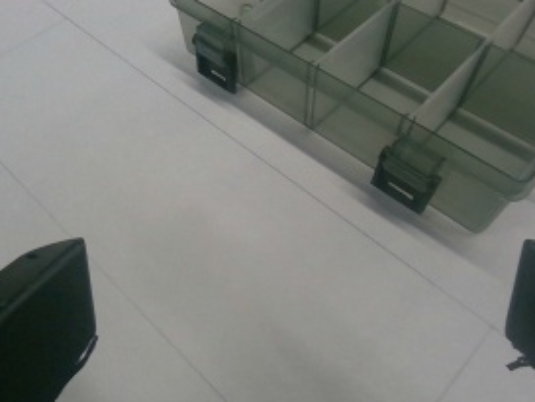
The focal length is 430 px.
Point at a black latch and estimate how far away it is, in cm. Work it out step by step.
Position in the image: (216, 61)
Edge pixels: (210, 27), (220, 85)
Span in pixels = √((220 - 210)² + (85 - 27)²) = 59 px
Physical span ≈ 2.9 cm
Depth = focal length · physical span / span in pixels = 430 · 2.9 / 59 = 21.1 cm
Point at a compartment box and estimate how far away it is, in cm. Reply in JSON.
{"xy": [449, 87], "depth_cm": 18.2}
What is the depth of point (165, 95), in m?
0.240
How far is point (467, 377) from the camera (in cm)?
16.1
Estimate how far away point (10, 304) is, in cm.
6.4
